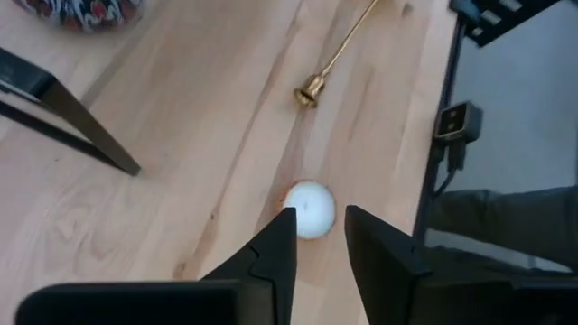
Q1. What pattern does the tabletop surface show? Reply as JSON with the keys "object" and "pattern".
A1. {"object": "tabletop", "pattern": "wood grain"}

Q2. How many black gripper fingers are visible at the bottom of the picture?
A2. Two fingers

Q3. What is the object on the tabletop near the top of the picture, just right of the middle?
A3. It is a thin gold-coloured rod with a small bell-shaped end, like a candle snuffer.

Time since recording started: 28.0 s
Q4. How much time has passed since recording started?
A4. 28.0 seconds have passed since recording started.

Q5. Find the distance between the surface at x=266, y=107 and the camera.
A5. 33 centimetres

